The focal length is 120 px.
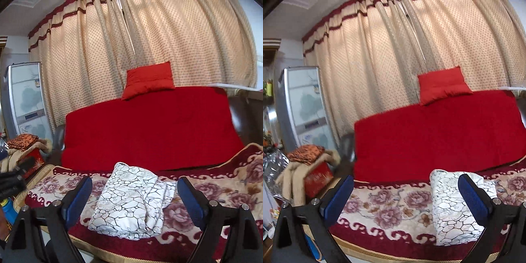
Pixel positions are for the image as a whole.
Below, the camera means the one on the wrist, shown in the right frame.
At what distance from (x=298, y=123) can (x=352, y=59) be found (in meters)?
0.86

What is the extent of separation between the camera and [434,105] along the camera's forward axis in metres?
0.85

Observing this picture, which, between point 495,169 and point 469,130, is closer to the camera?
point 495,169

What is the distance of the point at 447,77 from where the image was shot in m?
0.91

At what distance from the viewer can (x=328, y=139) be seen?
4.260ft

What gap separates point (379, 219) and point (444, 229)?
1.028 ft

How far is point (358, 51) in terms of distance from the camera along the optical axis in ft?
3.53

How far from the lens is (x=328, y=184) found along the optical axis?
811mm

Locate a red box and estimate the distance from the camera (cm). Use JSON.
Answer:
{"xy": [318, 178], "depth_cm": 74.0}

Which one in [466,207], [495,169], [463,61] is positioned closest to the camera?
[466,207]

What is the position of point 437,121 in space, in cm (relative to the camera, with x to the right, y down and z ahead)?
(29.3, -7.0, 80.7)

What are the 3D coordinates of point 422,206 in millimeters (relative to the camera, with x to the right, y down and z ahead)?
(120, 332, 470)

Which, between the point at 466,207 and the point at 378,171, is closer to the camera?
the point at 466,207

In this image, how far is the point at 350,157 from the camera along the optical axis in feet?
3.67

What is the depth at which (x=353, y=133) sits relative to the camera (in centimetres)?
124.1

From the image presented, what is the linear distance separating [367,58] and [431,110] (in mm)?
831

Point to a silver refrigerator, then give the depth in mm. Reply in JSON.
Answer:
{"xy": [304, 105], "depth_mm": 1060}

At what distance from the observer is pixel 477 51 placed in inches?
29.84

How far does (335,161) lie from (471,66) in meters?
1.50
